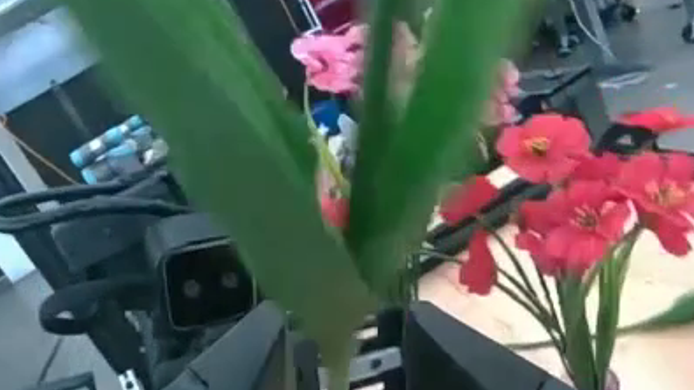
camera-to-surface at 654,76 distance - 130.8 inches
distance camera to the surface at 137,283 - 11.9 inches
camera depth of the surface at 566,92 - 91.2 inches
